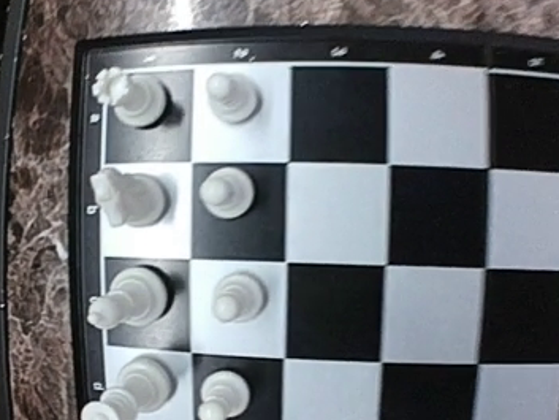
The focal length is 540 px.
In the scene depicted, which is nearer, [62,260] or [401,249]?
[401,249]

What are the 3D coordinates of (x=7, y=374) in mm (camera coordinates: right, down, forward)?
(-117, 68, 205)

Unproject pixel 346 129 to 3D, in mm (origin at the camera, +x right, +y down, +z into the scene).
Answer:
(21, -25, 169)

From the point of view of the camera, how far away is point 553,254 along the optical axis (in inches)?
6.30

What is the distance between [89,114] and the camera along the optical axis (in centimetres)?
18.0

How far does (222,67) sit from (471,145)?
83 millimetres

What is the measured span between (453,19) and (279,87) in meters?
0.068

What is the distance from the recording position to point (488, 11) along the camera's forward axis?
0.582 feet

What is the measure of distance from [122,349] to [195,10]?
125mm

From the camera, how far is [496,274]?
0.533 ft

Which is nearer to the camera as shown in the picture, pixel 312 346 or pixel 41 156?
pixel 312 346

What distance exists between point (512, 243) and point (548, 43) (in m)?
0.068

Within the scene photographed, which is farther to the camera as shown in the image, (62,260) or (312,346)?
(62,260)

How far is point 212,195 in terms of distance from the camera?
0.166 metres

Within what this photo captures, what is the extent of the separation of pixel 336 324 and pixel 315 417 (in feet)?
0.108

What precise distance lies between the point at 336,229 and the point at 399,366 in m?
0.049

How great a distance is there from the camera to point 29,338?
0.202 metres

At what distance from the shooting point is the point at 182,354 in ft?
0.577

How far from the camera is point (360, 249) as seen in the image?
0.168 m

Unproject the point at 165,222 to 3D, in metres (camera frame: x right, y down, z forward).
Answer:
(-0.037, 0.004, 0.176)

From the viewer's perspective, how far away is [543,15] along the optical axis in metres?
0.174
